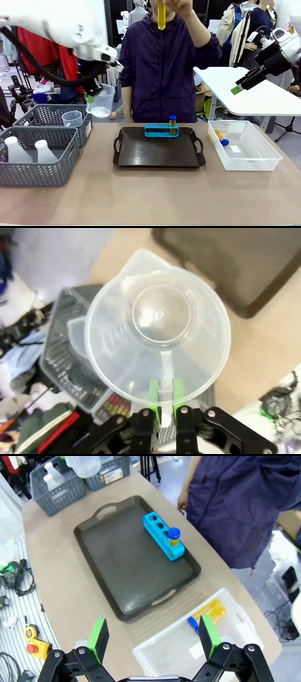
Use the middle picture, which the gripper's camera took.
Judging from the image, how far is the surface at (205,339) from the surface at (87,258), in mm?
1575 millimeters.

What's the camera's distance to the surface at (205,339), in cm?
14.5 centimeters.

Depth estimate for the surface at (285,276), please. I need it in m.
0.261 meters.

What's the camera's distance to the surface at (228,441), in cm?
8.0 centimeters.

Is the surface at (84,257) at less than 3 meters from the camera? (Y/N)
Y.

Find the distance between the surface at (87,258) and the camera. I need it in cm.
136.0 centimeters.

